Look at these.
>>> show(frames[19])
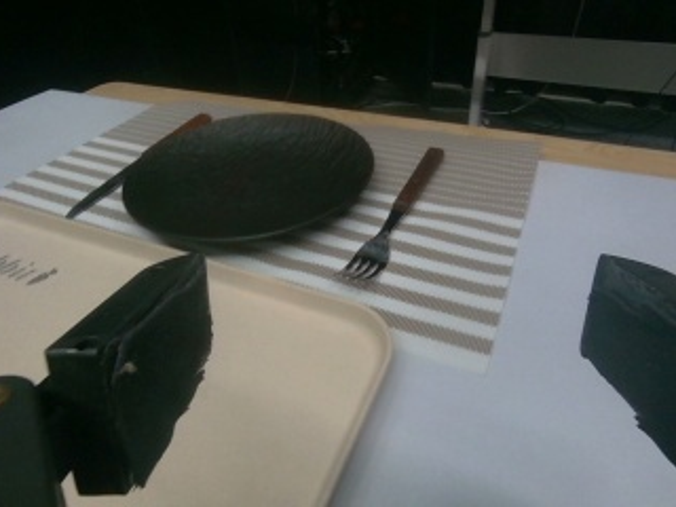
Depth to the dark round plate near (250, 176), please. Approximately 405 mm
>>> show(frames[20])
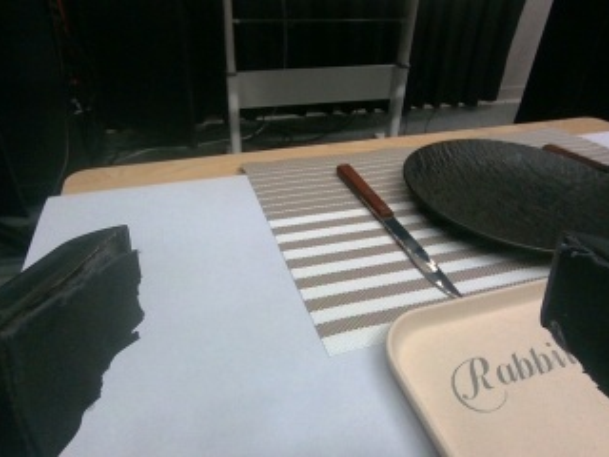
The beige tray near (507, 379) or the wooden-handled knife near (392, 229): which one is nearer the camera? The beige tray
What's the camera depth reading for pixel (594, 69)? Approximately 1333 mm
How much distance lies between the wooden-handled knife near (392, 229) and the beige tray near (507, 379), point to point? Approximately 149 mm
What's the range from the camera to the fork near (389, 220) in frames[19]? Approximately 350 mm
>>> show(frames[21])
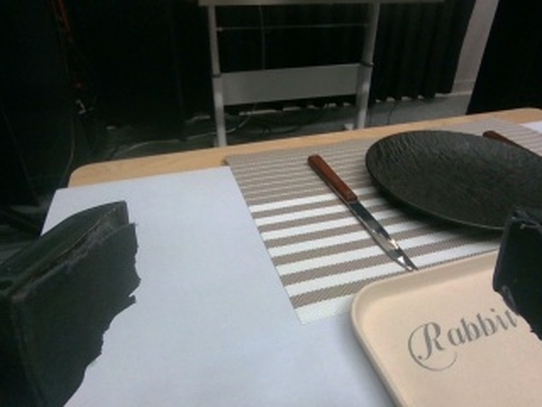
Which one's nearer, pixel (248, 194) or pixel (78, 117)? Pixel (248, 194)
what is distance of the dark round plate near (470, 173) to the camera Approximately 404 mm
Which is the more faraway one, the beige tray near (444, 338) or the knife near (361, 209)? The knife
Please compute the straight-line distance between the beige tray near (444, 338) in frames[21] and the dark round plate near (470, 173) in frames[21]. Approximately 234 mm
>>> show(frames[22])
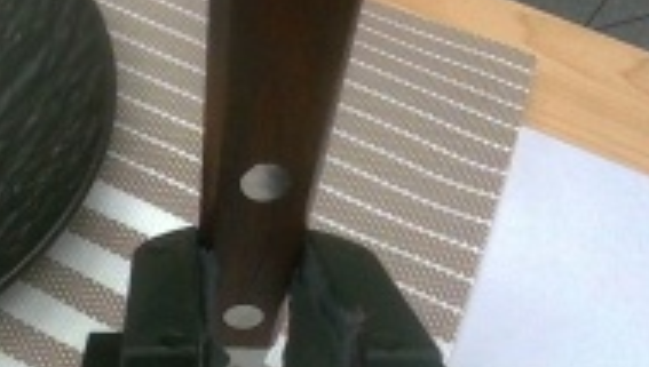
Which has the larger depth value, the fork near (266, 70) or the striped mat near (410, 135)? The striped mat
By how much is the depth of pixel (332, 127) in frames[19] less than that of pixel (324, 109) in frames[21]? 1936 mm
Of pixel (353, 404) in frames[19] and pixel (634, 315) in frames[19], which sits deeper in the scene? Pixel (353, 404) in frames[19]
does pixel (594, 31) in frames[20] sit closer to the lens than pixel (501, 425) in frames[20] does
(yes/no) No
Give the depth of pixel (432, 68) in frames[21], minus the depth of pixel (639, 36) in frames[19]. 824 mm
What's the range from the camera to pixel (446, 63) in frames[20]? Approximately 2351 mm
